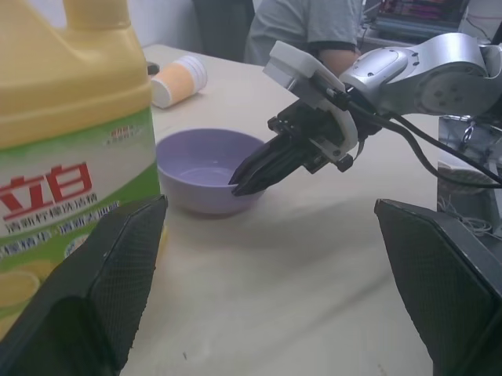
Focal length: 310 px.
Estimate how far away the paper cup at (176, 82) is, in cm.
54.5
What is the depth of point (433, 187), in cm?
40.0
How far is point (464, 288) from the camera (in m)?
0.061
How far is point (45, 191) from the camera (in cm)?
15.5
